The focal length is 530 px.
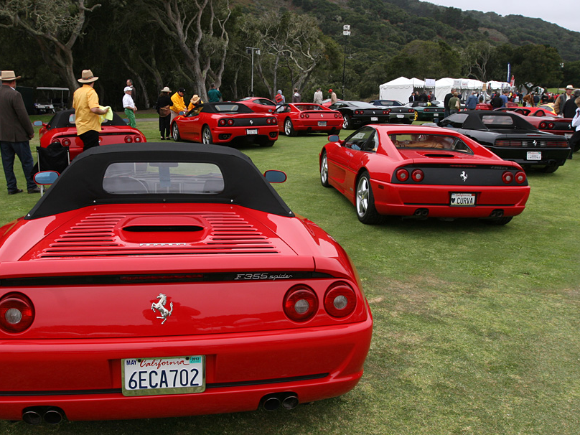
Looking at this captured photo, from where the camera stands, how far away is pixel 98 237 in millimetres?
2424

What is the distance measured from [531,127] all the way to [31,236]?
1117cm

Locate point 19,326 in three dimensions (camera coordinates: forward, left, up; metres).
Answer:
(1.98, 1.04, -0.42)

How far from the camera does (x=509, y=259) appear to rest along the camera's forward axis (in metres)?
5.45

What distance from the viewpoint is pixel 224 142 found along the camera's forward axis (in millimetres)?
14682

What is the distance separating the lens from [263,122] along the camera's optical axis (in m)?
14.6

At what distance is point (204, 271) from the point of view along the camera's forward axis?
2.09 metres

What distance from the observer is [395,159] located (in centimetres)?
630

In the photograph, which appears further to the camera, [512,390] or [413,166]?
[413,166]

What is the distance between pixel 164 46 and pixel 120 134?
38.2 meters

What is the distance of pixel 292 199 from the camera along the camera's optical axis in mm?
8072

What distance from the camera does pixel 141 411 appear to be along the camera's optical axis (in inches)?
82.6

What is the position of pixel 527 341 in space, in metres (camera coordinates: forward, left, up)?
(3.56, -1.55, -0.81)

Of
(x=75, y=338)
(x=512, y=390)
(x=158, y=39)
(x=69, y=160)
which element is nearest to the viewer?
(x=75, y=338)

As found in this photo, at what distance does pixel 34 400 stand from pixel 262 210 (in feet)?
5.01

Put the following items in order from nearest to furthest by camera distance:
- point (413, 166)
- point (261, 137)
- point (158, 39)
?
1. point (413, 166)
2. point (261, 137)
3. point (158, 39)

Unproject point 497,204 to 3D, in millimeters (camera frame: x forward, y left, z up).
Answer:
(6234, -2372, 143)

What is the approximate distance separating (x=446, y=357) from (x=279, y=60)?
63266 millimetres

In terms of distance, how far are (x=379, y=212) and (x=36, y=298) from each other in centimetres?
482

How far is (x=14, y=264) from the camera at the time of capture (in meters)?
2.03

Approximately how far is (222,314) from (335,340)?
0.50 meters

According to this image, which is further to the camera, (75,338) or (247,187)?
(247,187)

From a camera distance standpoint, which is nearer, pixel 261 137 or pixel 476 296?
pixel 476 296
